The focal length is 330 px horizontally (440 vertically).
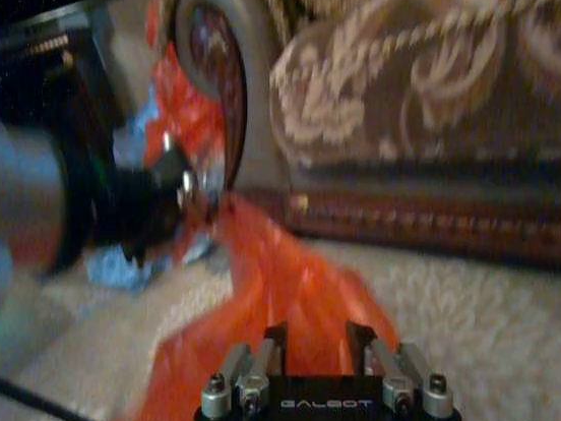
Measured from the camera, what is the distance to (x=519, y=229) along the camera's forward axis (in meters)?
0.603

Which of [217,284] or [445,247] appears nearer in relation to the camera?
[445,247]

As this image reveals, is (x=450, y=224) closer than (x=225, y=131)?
Yes

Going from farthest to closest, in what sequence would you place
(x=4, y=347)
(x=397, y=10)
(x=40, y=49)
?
(x=40, y=49)
(x=4, y=347)
(x=397, y=10)

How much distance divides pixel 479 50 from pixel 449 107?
0.072 metres

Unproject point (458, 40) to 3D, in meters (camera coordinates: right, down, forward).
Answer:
(0.276, -0.197, 0.501)

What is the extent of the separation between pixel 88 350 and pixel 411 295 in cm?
86.3

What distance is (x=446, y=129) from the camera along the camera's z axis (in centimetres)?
53.8

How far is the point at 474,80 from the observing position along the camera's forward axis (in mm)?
499

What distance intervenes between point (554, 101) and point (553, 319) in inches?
12.86

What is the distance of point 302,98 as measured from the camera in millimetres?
683

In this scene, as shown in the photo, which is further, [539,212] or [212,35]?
[212,35]

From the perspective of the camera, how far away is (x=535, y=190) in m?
0.577

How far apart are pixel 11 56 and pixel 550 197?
2.199m

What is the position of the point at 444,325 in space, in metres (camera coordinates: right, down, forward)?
(0.336, 0.177, 0.648)

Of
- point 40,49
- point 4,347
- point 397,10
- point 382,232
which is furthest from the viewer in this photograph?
point 40,49

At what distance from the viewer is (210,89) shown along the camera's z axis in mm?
911

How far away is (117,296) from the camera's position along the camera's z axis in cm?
109.1

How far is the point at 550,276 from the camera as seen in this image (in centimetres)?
64.6

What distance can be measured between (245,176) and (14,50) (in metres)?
1.511

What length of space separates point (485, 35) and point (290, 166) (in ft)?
1.638

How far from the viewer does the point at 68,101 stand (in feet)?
5.976

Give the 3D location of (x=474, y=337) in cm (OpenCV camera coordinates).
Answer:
(37.5, 18.3, 60.8)
